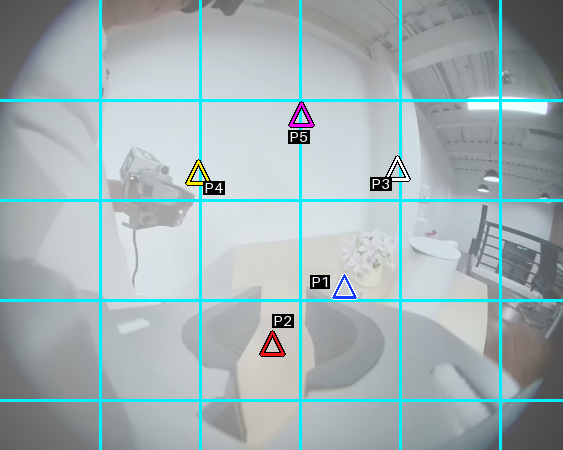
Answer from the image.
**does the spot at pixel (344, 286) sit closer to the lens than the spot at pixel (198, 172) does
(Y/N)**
Y

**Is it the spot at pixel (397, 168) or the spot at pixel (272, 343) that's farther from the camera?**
the spot at pixel (397, 168)

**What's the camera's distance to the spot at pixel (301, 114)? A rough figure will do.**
around 708 mm

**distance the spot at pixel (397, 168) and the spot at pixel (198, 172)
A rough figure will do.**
around 1427 mm

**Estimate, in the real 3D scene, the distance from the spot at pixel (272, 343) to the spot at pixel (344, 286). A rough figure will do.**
around 210 mm

